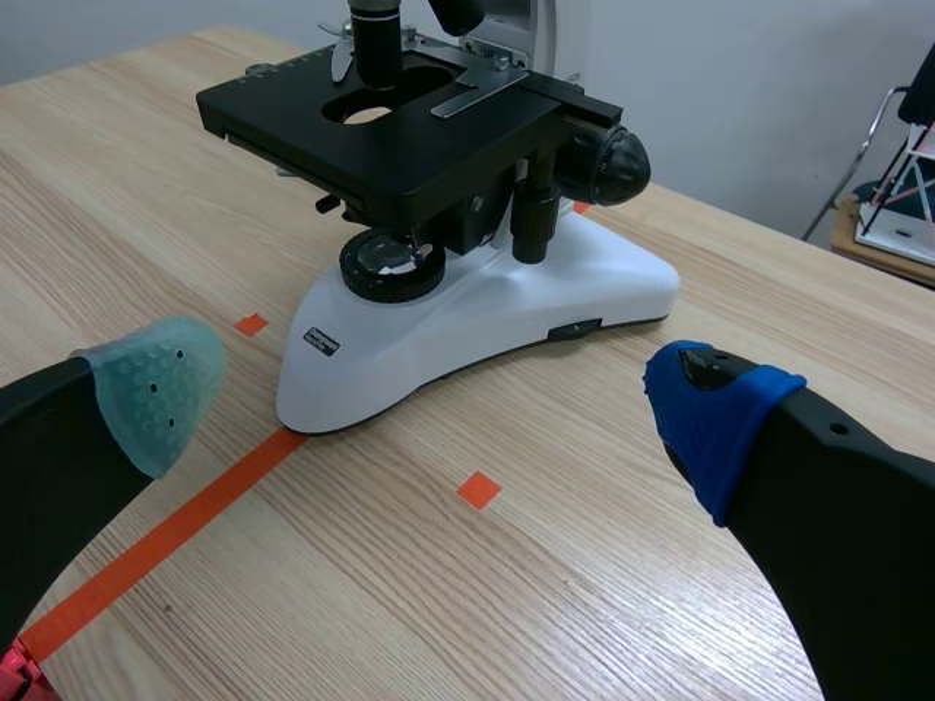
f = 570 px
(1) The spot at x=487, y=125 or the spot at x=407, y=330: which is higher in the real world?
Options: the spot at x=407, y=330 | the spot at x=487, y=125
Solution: the spot at x=487, y=125
